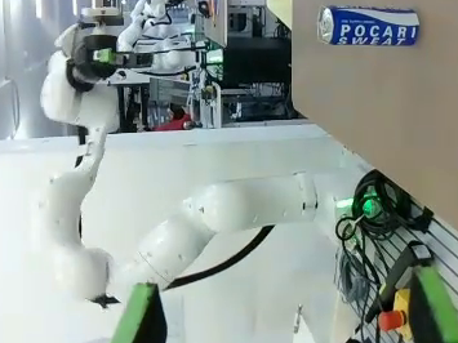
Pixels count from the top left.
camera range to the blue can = 57cm
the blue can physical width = 5cm
